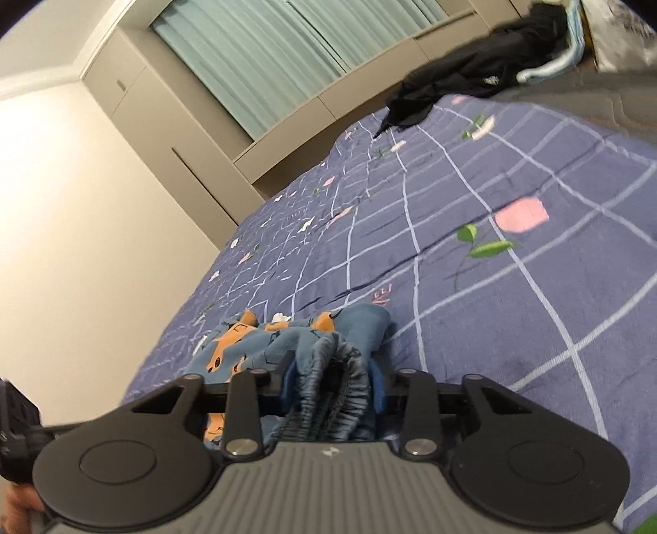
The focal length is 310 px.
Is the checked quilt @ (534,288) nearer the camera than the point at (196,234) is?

yes

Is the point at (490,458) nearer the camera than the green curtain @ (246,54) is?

yes

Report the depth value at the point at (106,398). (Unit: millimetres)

1070 mm

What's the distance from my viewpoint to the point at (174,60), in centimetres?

166.5 cm

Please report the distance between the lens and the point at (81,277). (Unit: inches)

46.6 in

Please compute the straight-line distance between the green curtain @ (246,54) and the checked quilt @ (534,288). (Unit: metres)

2.488 m

